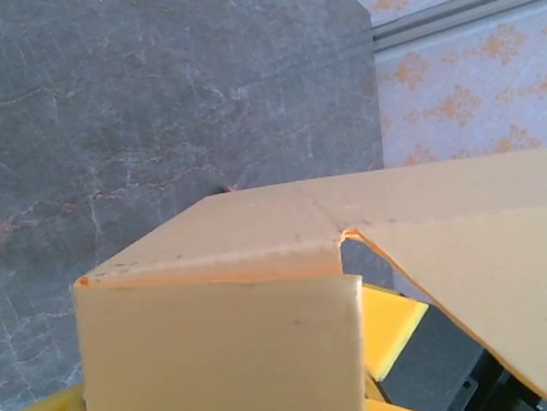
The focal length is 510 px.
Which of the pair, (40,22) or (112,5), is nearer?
(40,22)

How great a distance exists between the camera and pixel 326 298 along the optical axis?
6.1cm

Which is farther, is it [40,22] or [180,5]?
[180,5]

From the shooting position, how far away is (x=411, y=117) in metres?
0.771

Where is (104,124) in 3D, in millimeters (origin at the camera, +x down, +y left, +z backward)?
(-49, 103, -303)

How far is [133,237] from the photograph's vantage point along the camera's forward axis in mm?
310

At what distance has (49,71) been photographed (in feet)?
0.899

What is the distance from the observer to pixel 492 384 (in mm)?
211

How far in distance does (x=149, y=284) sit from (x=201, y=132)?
33.3 centimetres

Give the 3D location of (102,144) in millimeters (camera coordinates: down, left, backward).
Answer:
(-36, 103, -299)

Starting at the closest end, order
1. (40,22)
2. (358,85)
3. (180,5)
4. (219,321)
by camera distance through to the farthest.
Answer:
1. (219,321)
2. (40,22)
3. (180,5)
4. (358,85)

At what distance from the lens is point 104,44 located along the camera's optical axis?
1.023ft

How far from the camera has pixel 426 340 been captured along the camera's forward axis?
19.6 cm

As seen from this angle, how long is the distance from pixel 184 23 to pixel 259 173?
136mm

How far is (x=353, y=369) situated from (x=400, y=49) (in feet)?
2.616

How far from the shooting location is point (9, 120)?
0.249 m
